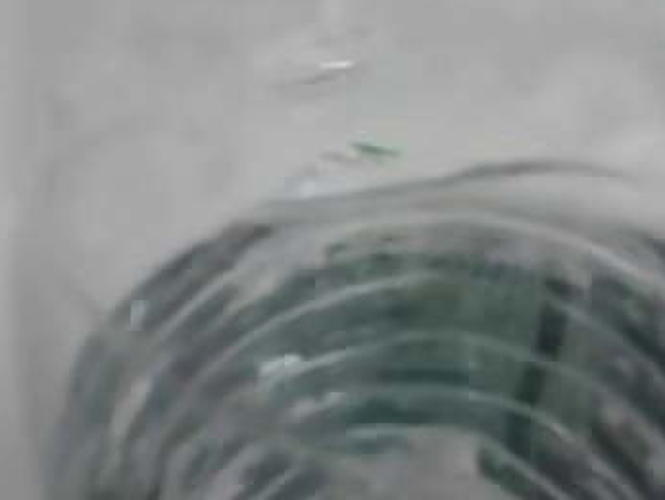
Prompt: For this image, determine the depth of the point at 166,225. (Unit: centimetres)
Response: 27.5 centimetres or so.

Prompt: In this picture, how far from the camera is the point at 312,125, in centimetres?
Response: Somewhere near 31.9 centimetres.

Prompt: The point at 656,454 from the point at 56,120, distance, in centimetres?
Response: It comes to 26.1 centimetres.

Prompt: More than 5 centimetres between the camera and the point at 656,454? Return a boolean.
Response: true

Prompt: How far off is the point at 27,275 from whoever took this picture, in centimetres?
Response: 26.0 centimetres.

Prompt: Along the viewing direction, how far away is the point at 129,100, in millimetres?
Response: The camera is 331 millimetres from the point at 129,100.

